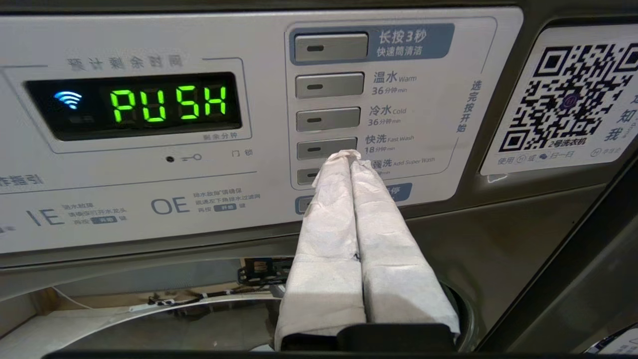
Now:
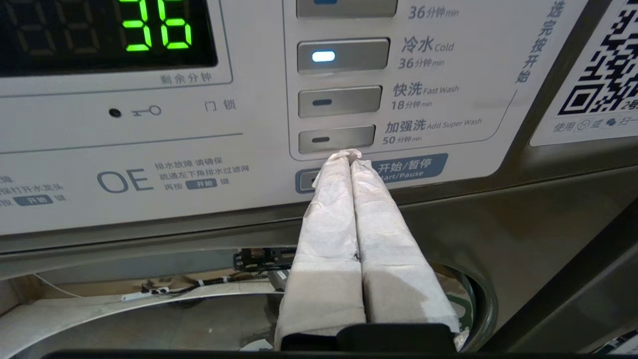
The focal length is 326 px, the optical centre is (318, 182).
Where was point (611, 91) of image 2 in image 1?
[537, 134]
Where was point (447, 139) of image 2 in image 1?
[410, 173]
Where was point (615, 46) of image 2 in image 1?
[532, 103]
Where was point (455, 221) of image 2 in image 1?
[426, 236]
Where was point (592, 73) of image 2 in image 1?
[518, 122]
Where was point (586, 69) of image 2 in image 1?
[513, 119]
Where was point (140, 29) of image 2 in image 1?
[192, 105]
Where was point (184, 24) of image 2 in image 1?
[221, 102]
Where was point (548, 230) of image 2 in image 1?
[510, 244]
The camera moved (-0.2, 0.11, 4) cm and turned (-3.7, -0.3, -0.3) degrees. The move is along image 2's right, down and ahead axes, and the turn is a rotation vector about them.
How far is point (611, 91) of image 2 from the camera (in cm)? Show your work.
In image 1: (537, 134)
Lens distortion: small
With the camera's turn undone = (537, 134) rotated by (3.7, 0.3, 0.3) degrees = (542, 113)
Parallax in x = 542 - 611 = -69 px
Pixels from centre = 542 - 318 = 224 px
Depth = (focal length · move right - pixels from centre · move ahead) / parallax = (326 · (-0.2) - 224 · 4) / (-69) = (-65.2 - 896) / (-69) = -961.2 / (-69) = 13.9 cm
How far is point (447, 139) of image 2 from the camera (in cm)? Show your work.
In image 1: (410, 173)
Lens distortion: small
With the camera's turn undone = (410, 173) rotated by (3.7, 0.3, 0.3) degrees = (412, 152)
Parallax in x = 412 - 447 = -35 px
Pixels from centre = 412 - 318 = 94 px
Depth = (focal length · move right - pixels from centre · move ahead) / parallax = (326 · (-0.2) - 94 · 4) / (-35) = (-65.2 - 376) / (-35) = -441.2 / (-35) = 12.6 cm
